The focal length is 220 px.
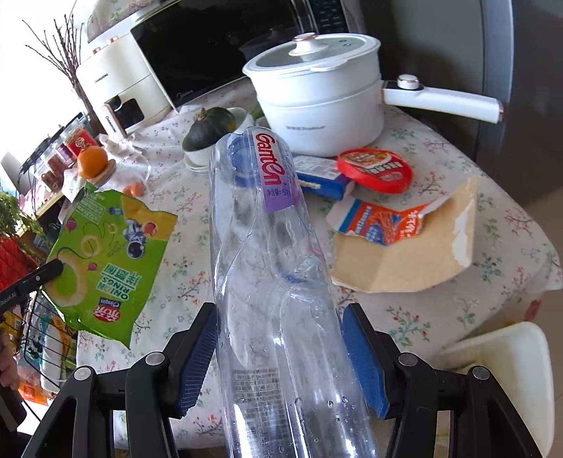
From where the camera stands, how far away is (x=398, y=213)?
11.86 inches

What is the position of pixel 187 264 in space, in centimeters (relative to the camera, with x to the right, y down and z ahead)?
(-14.6, 4.4, 36.6)

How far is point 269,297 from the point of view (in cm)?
11.3

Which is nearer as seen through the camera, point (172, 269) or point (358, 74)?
point (358, 74)

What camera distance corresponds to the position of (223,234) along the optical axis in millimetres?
130

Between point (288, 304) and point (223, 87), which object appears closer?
point (288, 304)

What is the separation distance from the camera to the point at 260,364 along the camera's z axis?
0.094 meters

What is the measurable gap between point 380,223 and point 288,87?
22.9 cm

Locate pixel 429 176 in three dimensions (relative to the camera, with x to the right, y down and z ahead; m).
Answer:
(0.228, -0.092, 0.319)

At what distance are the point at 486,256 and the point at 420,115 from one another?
1.639 ft

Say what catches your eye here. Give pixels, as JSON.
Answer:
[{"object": "empty clear bottle", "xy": [271, 268]}]

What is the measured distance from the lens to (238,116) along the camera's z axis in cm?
45.2

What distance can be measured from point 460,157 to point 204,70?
1.817ft

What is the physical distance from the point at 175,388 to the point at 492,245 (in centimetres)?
34.1

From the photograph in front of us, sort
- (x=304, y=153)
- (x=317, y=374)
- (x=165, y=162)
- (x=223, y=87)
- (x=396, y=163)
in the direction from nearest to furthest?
(x=317, y=374) < (x=396, y=163) < (x=304, y=153) < (x=223, y=87) < (x=165, y=162)

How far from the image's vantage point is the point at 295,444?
0.235 ft

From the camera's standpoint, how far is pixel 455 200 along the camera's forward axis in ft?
0.672

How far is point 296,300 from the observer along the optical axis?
0.374 ft
